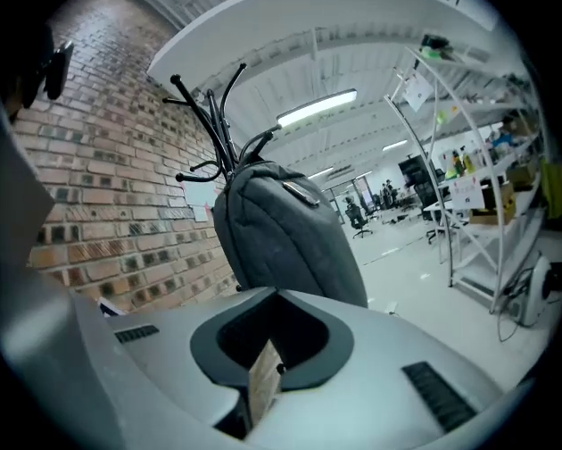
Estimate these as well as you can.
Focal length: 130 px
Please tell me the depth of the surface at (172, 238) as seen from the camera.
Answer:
about 51.1cm
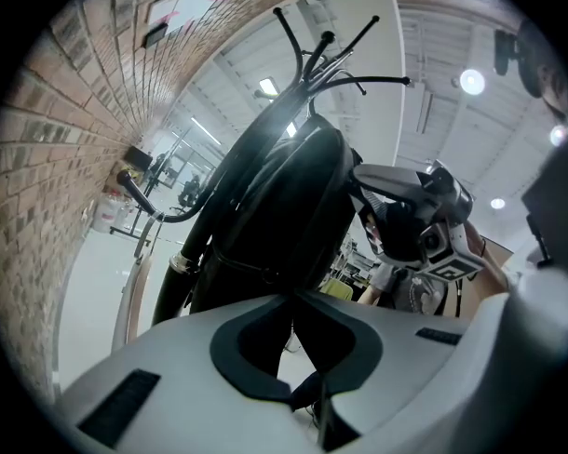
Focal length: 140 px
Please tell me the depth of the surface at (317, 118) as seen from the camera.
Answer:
about 25.6cm
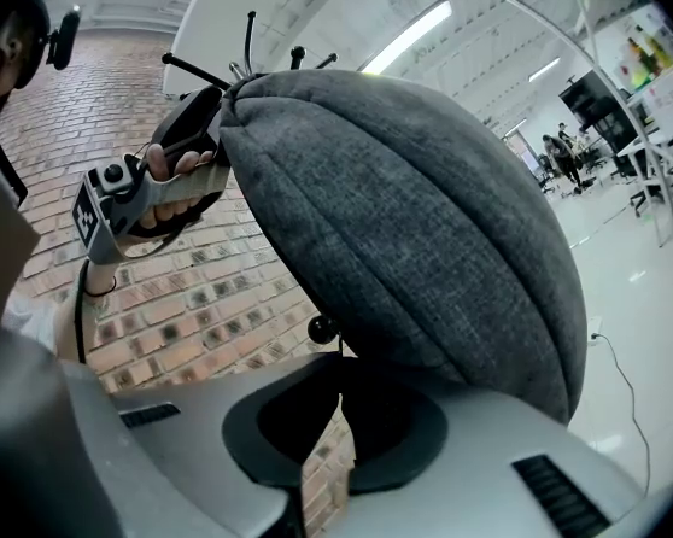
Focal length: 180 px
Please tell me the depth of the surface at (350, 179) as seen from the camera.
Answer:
about 7.0cm
